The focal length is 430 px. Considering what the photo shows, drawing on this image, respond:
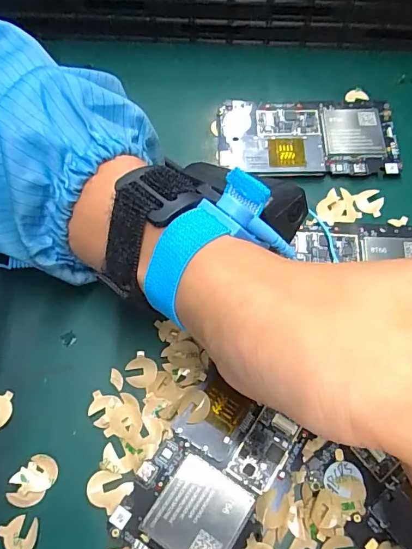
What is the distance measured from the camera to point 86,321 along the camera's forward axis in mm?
254

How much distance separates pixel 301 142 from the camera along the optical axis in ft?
0.987

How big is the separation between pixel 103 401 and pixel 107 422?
12 mm

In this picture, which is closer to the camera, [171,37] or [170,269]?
[170,269]

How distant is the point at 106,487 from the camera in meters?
0.212

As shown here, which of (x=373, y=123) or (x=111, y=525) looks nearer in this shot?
(x=111, y=525)

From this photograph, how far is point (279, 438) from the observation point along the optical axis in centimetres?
21.6

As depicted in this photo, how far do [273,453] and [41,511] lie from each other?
4.67 inches

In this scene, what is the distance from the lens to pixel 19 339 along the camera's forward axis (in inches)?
9.86

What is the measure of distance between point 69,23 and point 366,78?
0.235 m

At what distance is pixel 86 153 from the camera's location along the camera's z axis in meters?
0.207

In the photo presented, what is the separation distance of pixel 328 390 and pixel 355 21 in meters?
0.329

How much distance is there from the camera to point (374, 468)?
8.20 inches

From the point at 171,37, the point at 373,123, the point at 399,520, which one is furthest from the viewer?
the point at 171,37

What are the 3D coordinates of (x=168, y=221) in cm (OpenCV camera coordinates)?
(-1.5, -2.1, 17.7)

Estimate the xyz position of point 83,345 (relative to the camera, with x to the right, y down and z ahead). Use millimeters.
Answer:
(-70, 42, 248)

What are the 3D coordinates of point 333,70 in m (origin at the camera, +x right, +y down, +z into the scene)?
(0.100, -0.158, 0.340)

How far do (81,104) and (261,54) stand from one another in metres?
0.203

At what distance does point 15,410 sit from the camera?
0.760ft

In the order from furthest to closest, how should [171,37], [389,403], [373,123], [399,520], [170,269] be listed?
[171,37], [373,123], [399,520], [170,269], [389,403]

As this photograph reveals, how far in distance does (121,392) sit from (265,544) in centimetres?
10.5

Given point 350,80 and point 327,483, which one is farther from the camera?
point 350,80

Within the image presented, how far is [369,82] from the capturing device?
33.5 centimetres
